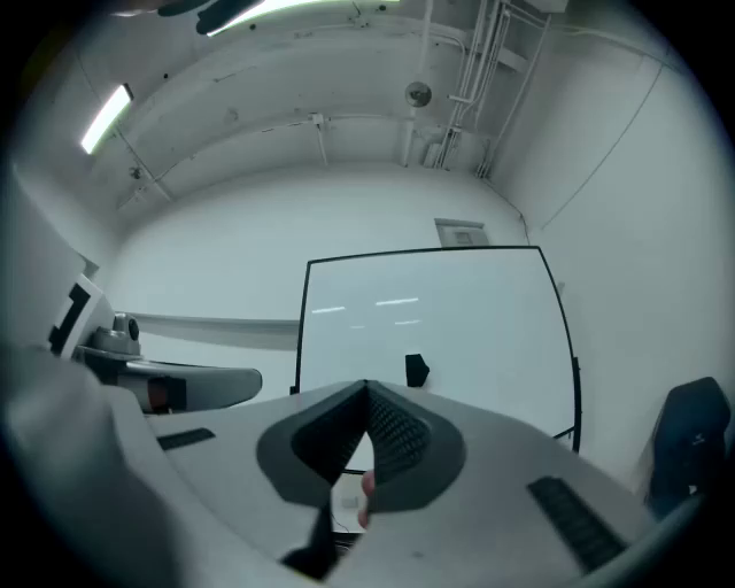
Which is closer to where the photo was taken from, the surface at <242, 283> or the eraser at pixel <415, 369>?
The eraser at pixel <415, 369>
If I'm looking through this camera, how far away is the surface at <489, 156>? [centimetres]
~131.0 centimetres
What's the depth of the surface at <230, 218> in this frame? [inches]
~47.9 inches
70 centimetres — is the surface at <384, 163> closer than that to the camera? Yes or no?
No
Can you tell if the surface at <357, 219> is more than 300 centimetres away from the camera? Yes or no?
No
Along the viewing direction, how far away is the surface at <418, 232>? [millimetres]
~1145 millimetres
